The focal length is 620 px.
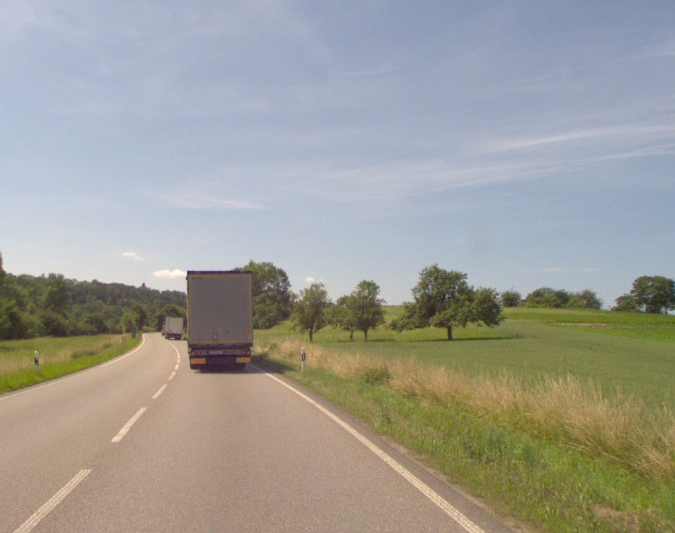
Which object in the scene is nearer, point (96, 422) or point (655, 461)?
point (655, 461)

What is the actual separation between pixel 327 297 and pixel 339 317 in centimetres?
242

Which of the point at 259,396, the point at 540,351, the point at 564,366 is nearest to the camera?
the point at 259,396

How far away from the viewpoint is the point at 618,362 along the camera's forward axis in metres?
31.5

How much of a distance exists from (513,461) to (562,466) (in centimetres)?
60

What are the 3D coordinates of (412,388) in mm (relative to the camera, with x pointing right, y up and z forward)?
(1577, -2729, 14151)

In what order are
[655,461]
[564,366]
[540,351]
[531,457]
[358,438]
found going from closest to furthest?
[655,461] → [531,457] → [358,438] → [564,366] → [540,351]

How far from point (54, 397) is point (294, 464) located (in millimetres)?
9672

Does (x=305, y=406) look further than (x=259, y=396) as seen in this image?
No

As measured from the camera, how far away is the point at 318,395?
15.0 meters

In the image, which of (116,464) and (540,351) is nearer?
(116,464)

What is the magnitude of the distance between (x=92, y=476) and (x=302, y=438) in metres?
3.39

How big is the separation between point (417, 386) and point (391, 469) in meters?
7.29

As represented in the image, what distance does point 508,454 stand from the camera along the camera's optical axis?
7.65m

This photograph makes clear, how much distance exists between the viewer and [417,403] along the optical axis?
40.9 ft

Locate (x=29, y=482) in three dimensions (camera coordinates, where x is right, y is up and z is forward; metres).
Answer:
(-3.18, -2.19, 5.79)

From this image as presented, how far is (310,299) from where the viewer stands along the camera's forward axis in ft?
200

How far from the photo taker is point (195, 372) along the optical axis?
23.5 metres

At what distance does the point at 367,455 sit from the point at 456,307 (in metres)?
52.2

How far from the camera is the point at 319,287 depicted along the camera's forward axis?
6271cm

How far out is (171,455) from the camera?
296 inches

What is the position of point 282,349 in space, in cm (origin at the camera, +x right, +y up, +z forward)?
(-312, -442, 3283)

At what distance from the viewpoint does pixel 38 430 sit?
912 cm
